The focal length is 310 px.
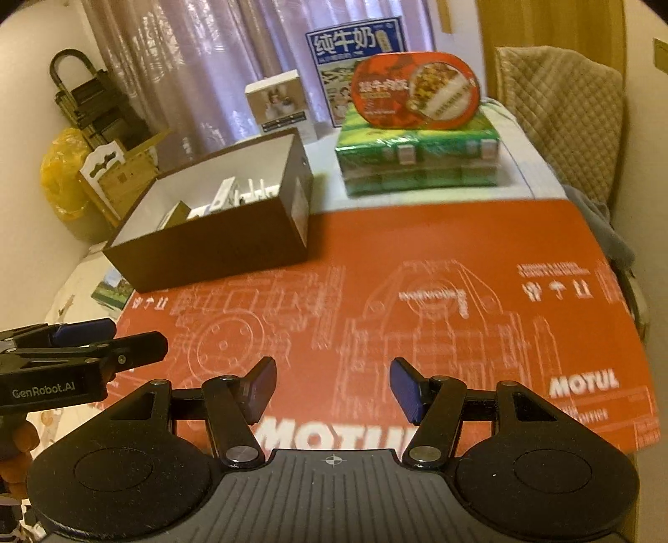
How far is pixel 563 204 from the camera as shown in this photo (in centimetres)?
39.7

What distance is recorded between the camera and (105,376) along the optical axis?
124 millimetres

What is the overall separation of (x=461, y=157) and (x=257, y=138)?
36.9cm

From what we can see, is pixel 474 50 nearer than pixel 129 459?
No

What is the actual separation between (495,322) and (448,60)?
382mm

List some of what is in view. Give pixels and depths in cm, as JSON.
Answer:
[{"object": "red printed mat", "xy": [417, 292], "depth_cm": 36.9}, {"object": "brown box", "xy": [208, 250], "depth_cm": 43.2}, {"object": "red oval tin", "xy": [417, 90], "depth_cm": 40.4}]

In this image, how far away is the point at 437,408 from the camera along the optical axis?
2.99 inches

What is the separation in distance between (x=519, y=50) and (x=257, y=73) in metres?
1.36

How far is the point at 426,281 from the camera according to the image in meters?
0.38

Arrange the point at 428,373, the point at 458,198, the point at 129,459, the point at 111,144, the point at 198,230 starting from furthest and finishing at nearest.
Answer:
the point at 111,144
the point at 458,198
the point at 198,230
the point at 428,373
the point at 129,459

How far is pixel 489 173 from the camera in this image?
439 millimetres

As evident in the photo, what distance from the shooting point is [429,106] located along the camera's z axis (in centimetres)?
41.3

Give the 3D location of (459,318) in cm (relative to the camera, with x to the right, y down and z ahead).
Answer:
(14.1, 3.3, 32.9)

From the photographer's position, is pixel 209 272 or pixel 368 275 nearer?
pixel 368 275

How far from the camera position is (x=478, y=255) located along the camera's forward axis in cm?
38.0

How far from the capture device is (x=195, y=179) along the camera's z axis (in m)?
0.60

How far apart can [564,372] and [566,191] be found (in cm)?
58.4

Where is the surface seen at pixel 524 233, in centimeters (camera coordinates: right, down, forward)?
(27.2, -7.8, 38.2)
